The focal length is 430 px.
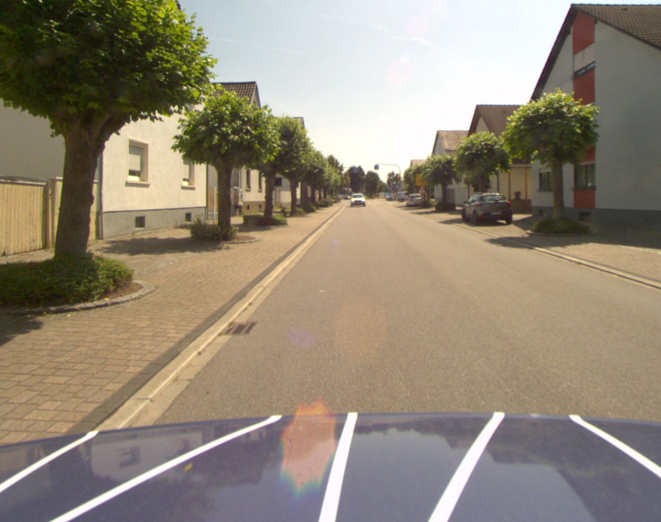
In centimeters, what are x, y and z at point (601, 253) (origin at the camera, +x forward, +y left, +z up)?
(1113, -717, 22)

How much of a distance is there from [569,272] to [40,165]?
46.1 ft

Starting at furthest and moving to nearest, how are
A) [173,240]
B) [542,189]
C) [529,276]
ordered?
[542,189], [173,240], [529,276]

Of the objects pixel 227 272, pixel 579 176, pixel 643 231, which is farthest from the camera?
pixel 579 176

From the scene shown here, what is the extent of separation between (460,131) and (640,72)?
1558 inches

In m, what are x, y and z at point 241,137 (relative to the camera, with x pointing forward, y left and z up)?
(12.51, 2.60, 3.65)

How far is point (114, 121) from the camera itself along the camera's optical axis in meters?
5.62

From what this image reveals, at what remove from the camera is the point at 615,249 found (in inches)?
459

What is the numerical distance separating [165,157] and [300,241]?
6401mm

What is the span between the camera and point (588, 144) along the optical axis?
15254 millimetres

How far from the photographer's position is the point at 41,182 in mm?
12637

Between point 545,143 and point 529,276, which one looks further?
point 545,143

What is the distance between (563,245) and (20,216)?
14.4 m

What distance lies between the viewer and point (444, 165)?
34998 mm

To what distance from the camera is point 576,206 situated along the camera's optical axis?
20.2m

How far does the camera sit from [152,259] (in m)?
10.7

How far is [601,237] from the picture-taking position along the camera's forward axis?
1422 cm

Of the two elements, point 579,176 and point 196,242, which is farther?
point 579,176

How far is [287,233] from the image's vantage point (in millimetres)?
17739

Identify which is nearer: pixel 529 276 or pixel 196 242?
pixel 529 276

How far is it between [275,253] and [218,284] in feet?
13.5

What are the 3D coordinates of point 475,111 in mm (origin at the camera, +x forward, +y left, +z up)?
(35213, -12548, 12850)

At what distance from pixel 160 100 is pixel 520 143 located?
12.9 metres
